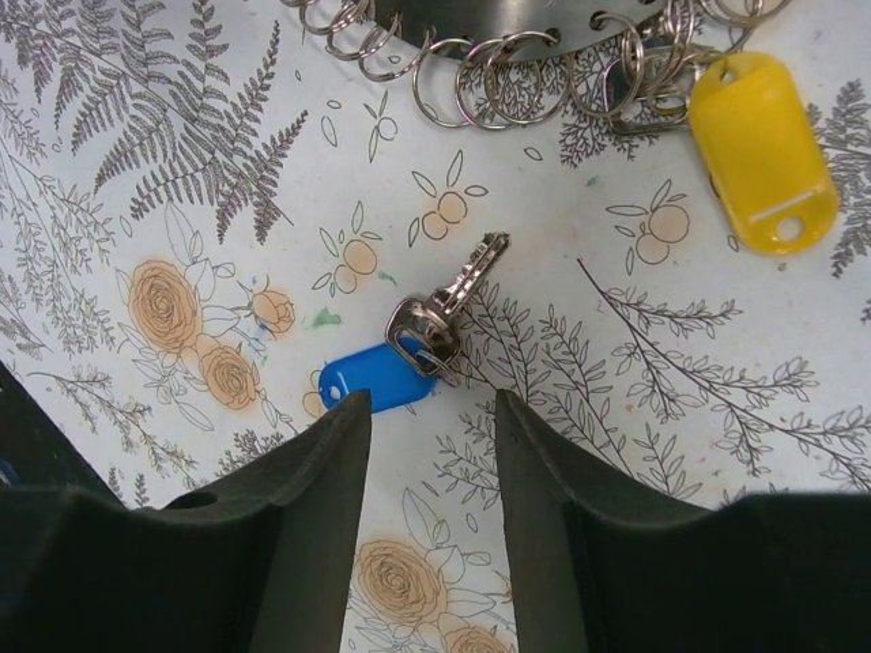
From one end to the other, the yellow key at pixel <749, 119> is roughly 48 mm.
